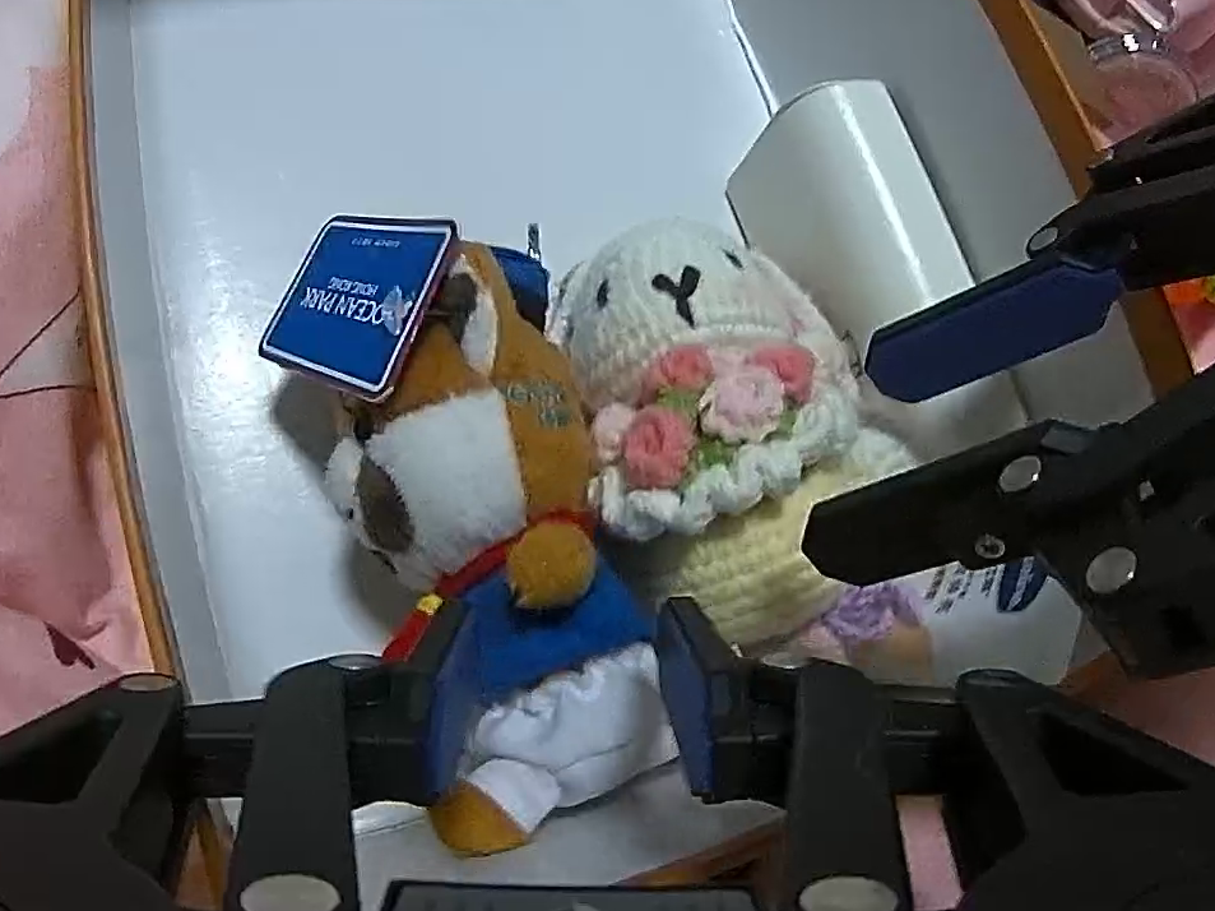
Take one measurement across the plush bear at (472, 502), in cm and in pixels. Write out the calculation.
Physical size ≈ 10.2 cm
Endpoints: (419, 334), (569, 805)
Size in the image = √((569 − 419)² + (805 − 334)²) = 494 px
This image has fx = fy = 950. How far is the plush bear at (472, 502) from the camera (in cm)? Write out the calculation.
Depth = focal length × physical size / size in the image = 950 × 10.2 / 494 = 19.6 cm
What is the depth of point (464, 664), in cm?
13.0
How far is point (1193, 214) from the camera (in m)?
0.147
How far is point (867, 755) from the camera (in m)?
0.083
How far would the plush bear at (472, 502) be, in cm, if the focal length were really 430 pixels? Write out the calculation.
Depth = focal length × physical size / size in the image = 430 × 10.2 / 494 = 8.9 cm
